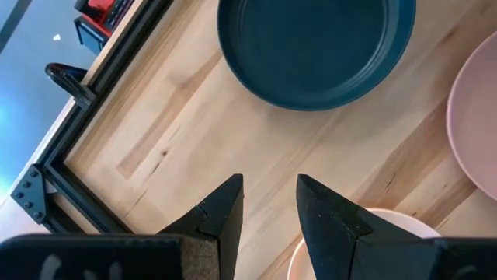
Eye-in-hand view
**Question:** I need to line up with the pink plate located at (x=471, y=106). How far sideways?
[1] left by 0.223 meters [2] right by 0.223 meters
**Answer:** [2]

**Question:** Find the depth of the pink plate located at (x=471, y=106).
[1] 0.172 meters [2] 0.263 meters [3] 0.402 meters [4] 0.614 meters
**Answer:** [2]

